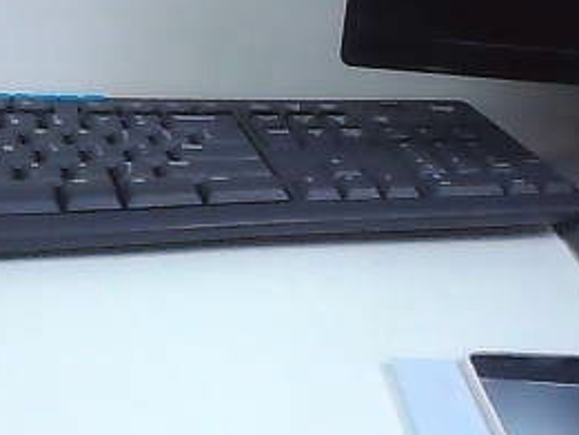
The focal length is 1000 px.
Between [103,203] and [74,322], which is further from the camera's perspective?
[103,203]

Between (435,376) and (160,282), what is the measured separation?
0.114 metres

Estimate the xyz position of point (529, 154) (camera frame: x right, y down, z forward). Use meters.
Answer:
(0.121, -0.032, 0.506)

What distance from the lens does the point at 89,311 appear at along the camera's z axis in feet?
1.213

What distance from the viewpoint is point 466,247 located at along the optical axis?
459 millimetres

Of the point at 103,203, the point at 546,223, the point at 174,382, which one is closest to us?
the point at 174,382

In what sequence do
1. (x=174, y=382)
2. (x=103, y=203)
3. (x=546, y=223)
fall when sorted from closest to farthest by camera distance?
1. (x=174, y=382)
2. (x=103, y=203)
3. (x=546, y=223)

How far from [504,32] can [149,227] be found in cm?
16.7

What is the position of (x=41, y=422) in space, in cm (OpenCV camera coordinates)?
(-7.6, 6.3, 31.0)

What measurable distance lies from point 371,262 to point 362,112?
0.415 ft

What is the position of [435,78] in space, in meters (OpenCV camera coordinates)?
(0.085, -0.081, 0.582)

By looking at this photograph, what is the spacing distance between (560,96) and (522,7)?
173mm

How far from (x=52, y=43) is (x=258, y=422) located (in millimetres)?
324

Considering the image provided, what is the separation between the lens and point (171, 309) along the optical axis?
1.241ft

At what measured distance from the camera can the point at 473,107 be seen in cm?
57.2

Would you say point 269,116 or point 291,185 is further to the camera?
point 269,116

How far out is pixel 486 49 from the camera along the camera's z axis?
421 mm

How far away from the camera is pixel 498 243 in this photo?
1.526 feet

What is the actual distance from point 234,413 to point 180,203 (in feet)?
0.378

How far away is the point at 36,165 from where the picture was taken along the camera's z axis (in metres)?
0.424

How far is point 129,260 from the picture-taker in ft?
1.334

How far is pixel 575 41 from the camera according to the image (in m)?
0.423
